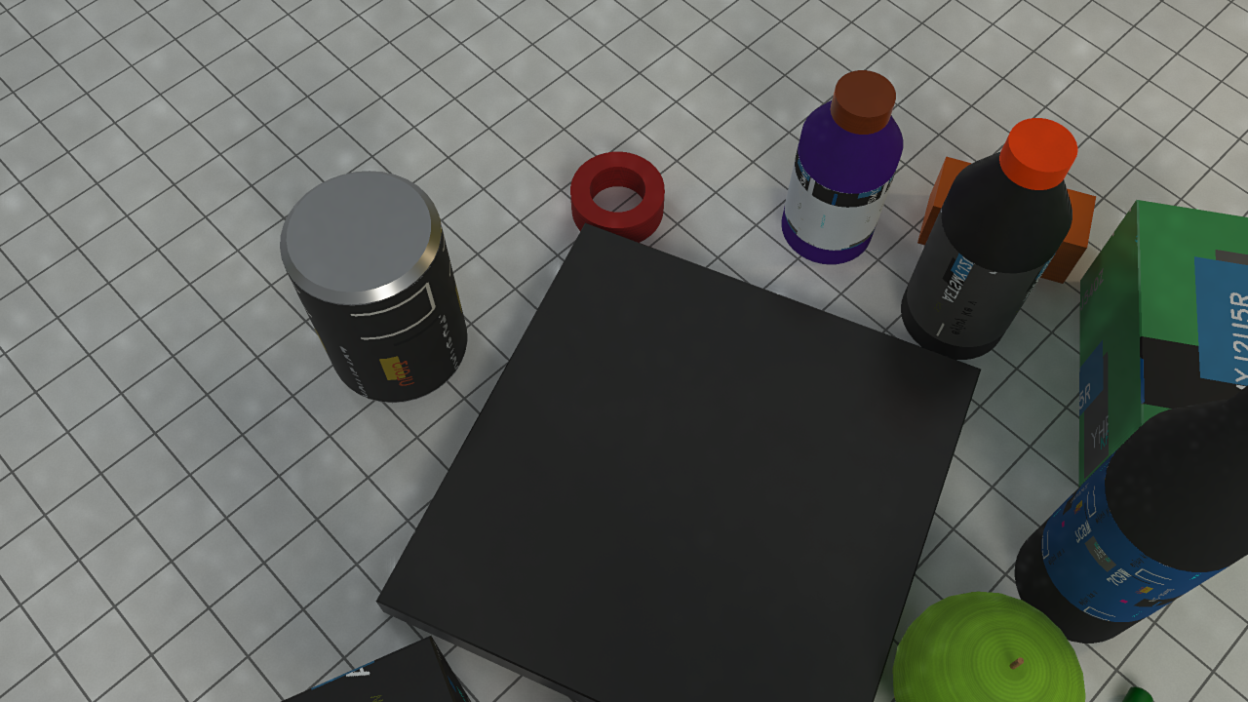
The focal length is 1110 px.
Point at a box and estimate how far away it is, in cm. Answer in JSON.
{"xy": [687, 491], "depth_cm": 54.4}
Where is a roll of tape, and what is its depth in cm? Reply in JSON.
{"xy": [621, 175], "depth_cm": 64.7}
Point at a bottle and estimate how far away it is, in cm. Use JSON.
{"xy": [992, 242], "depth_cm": 51.1}
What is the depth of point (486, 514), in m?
0.54
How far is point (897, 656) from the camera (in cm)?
49.0
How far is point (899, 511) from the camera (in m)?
0.54
